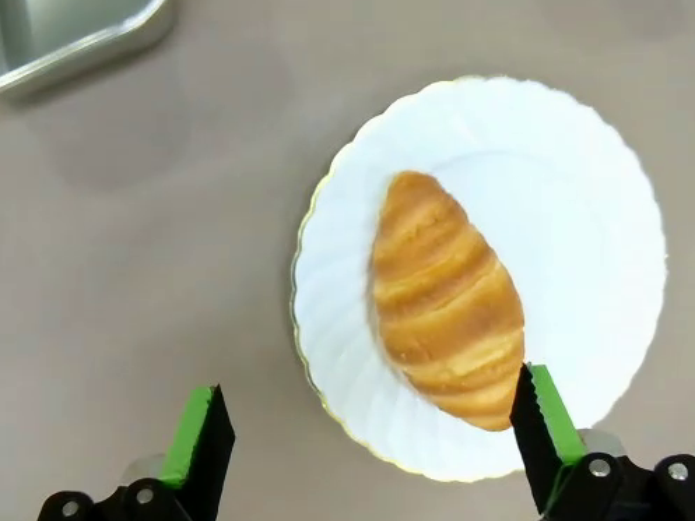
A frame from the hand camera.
Query: From this vantage point, how far off is the spot at pixel x=357, y=218 in centimeters?
Result: 24.6 centimetres.
Query: distance from the spot at pixel x=453, y=183 to the bread at x=445, y=302 in centimeters?
Result: 6.4 centimetres.
Query: Could you estimate how far the bread at x=445, y=302 is from the camera in centimeters?
Result: 23.3 centimetres.
